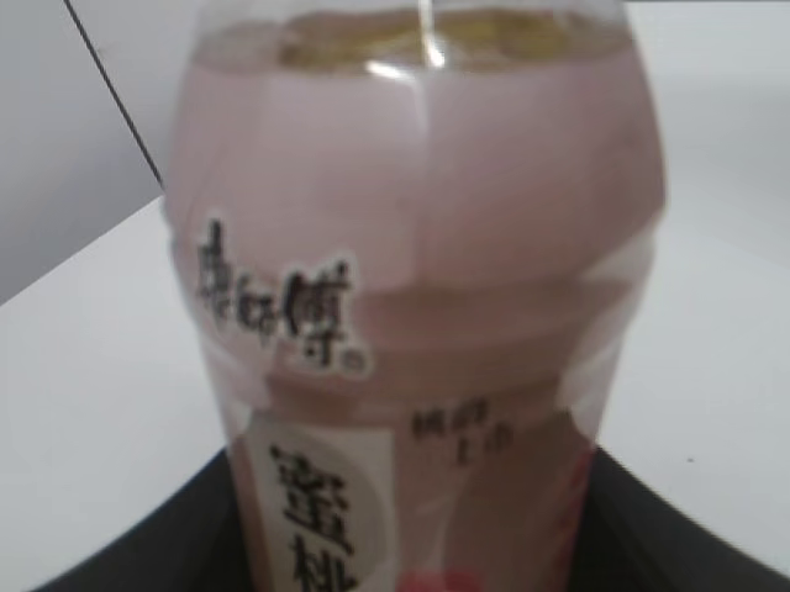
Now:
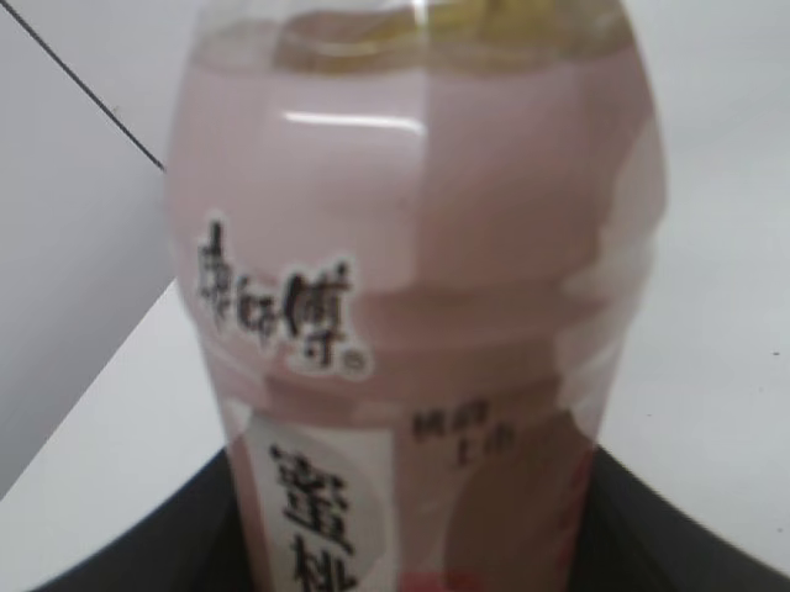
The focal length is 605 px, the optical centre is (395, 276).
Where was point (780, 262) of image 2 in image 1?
[715, 373]
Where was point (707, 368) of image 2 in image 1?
[632, 456]
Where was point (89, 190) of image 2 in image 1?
[39, 114]
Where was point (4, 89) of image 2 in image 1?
out of view
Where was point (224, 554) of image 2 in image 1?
on the gripper
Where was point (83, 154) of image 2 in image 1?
[44, 76]
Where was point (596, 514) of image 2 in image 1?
on the gripper
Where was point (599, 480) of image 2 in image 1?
on the gripper
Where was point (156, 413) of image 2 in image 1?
[54, 367]
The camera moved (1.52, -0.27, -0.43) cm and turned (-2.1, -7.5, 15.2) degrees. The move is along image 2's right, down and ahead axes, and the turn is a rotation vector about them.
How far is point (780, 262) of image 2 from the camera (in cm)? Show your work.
Same point in image 1: (715, 373)
Lens distortion: small
With the camera's turn undone = (715, 373) rotated by (2.1, 7.5, -15.2) degrees = (836, 253)
Shift in x = 836 - 780 = 56 px
Pixels from centre = 836 - 395 = 441 px
Depth = (focal length * move right - pixels from centre * move ahead) / shift = (605 * 1.52 - 441 * (-0.43)) / 56 = (919.6 - (-189.63)) / 56 = 1109.23 / 56 = 19.8 cm
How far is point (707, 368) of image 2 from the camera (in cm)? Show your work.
Same point in image 1: (632, 456)
Lens distortion: small
With the camera's turn undone = (632, 456) rotated by (2.1, 7.5, -15.2) degrees = (765, 361)
Shift in x = 765 - 707 = 58 px
Pixels from centre = 765 - 395 = 370 px
Depth = (focal length * move right - pixels from centre * move ahead) / shift = (605 * 1.52 - 370 * (-0.43)) / 58 = (919.6 - (-159.1)) / 58 = 1078.7 / 58 = 18.6 cm
